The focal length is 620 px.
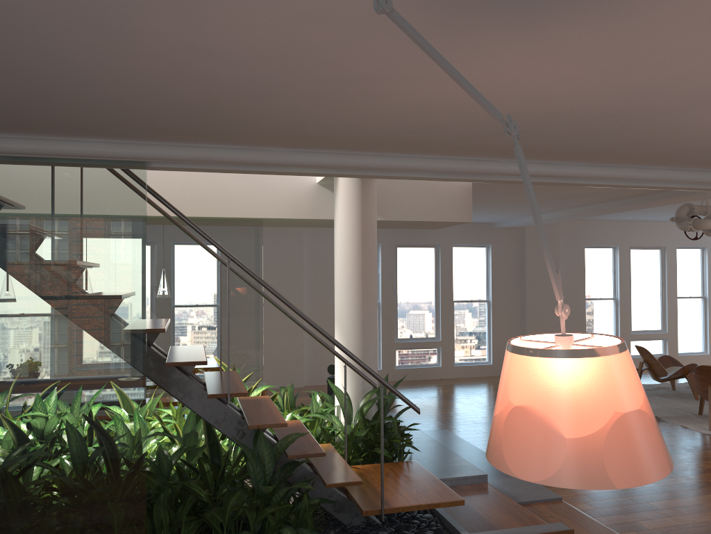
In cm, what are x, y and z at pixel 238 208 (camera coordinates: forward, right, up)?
(515, -98, 49)

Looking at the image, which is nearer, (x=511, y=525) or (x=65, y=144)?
(x=65, y=144)

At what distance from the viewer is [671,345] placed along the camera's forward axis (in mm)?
11946

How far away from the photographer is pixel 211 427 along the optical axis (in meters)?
3.64

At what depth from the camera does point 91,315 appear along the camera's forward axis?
268 cm

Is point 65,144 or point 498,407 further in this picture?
point 65,144

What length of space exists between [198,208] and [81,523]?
2888 mm

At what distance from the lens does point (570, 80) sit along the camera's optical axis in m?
1.85

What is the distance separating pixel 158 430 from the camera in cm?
381

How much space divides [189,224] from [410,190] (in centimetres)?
289

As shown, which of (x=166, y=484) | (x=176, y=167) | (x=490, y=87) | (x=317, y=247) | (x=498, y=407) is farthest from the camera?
(x=317, y=247)

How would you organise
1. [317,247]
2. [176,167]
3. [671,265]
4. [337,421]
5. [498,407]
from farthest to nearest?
[671,265] > [317,247] > [337,421] > [176,167] > [498,407]

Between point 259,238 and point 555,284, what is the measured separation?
4.31 metres

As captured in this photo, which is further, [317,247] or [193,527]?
[317,247]

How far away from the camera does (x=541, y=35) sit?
59.3 inches

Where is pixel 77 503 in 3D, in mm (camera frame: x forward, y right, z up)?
(2653, -1198, -1019)

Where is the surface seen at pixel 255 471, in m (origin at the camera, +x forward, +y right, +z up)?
(3.06, -0.50, -1.01)

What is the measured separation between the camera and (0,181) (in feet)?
8.52

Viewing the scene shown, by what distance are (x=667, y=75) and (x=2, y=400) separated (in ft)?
9.06

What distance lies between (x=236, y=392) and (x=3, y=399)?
3.35 ft

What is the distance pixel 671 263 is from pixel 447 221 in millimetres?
8278

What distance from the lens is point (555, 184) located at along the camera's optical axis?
3440 mm

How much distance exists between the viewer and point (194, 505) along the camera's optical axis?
11.0 feet
